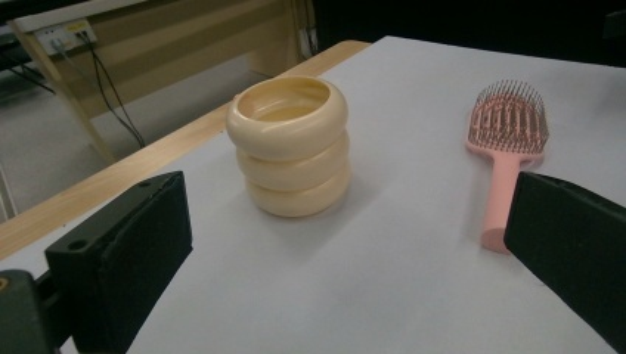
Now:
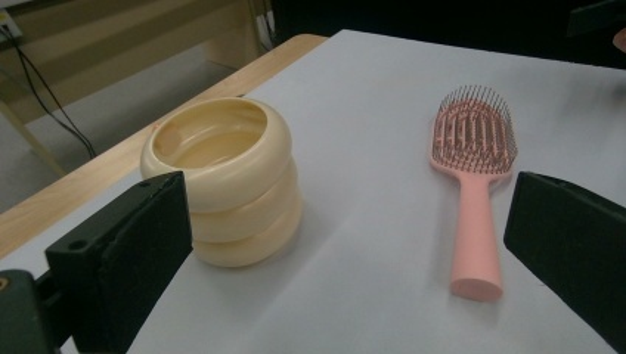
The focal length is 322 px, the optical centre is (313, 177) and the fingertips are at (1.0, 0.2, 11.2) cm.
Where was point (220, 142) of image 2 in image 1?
[284, 114]
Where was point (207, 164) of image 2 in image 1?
[280, 120]
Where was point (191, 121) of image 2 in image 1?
[263, 95]
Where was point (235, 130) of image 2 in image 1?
[298, 105]
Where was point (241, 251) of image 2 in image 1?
[297, 202]
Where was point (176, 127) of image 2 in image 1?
[251, 98]
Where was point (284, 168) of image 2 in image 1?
[339, 134]
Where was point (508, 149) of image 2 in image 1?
[541, 136]
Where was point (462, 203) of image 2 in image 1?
[494, 177]
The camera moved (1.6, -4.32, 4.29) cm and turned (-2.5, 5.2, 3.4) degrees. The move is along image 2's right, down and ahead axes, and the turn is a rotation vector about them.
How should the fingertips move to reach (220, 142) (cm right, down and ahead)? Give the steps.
Match in image 1: (284, 114)
Lens distortion: small
Corrected for the turn = (284, 114) rotated by (2.5, -5.2, -3.4) degrees = (250, 101)
Parallax in y = 101 - 142 = -41 px
Pixels from centre = 101 - 177 = -76 px
Depth = (focal length × move down - pixels from centre × move ahead) / parallax = (322 × (-4.32) - (-76) × 4.29) / (-41) = (-1391.04 - (-326.04)) / (-41) = -1065 / (-41) = 26.0 cm
Right of the camera = (x - centre x) × depth / focal length = (220 - 313) × 26.0 / 322 = -7.5 cm
Down from the camera = (y - centre y) × depth / focal length = (142 - 177) × 26.0 / 322 = -2.8 cm
Offset = (right, down, depth) - fingertips = (-7.5, -2.8, 26.0) - (1.0, 0.2, 11.2) = (-8.5, -3.0, 14.8) cm
Between the fingers? no
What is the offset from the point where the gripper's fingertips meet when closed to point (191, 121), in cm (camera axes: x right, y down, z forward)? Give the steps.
Match in image 1: (263, 95)
Lens distortion: small
Corrected for the turn = (263, 95) rotated by (2.5, -5.2, -3.4) degrees = (226, 82)
Parallax in y = 82 - 121 = -39 px
Pixels from centre = 82 - 177 = -95 px
Depth = (focal length × move down - pixels from centre × move ahead) / parallax = (322 × (-4.32) - (-95) × 4.29) / (-39) = (-1391.04 - (-407.55)) / (-39) = -983.49 / (-39) = 25.2 cm
Right of the camera = (x - centre x) × depth / focal length = (191 - 313) × 25.2 / 322 = -9.5 cm
Down from the camera = (y - centre y) × depth / focal length = (121 - 177) × 25.2 / 322 = -4.4 cm
Offset = (right, down, depth) - fingertips = (-9.5, -4.4, 25.2) - (1.0, 0.2, 11.2) = (-10.5, -4.6, 14.0) cm
Between the fingers? no
